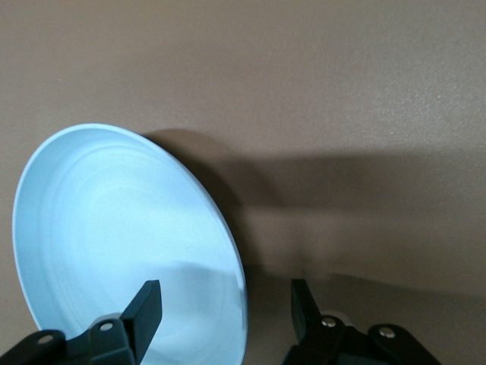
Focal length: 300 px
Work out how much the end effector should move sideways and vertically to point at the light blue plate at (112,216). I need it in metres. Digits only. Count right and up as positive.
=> -0.087, 0.029
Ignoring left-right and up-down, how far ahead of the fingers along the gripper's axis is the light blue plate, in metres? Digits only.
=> 0.057
